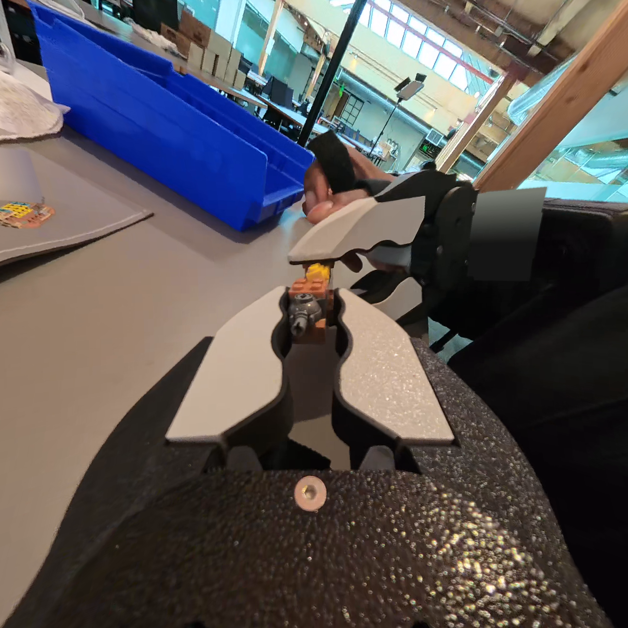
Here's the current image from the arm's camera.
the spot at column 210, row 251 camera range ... 28.8 cm
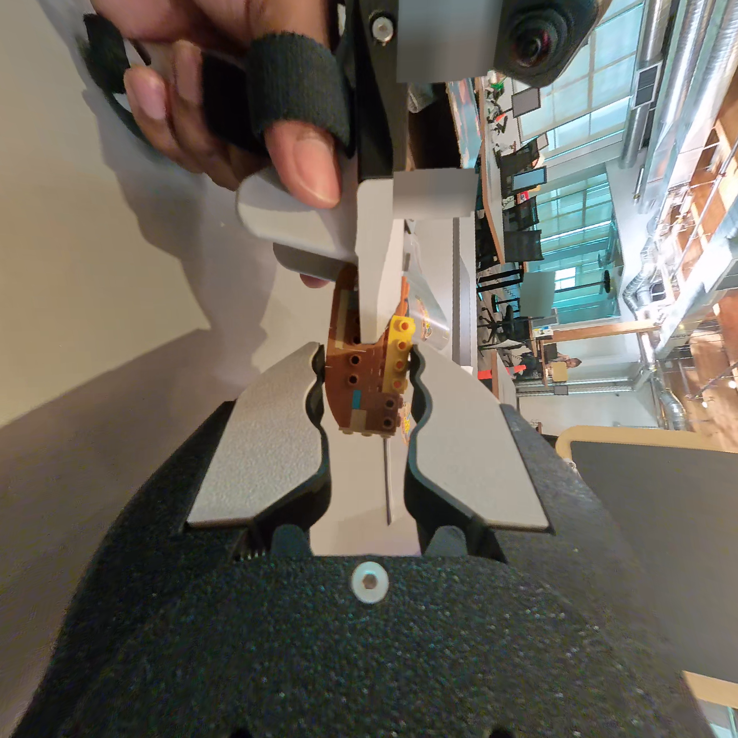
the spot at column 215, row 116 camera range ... 11.1 cm
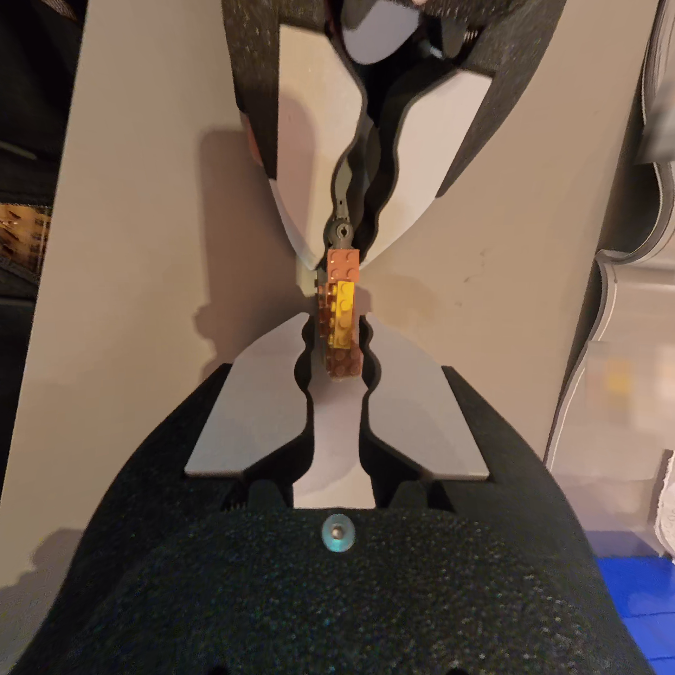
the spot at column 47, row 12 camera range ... 17.4 cm
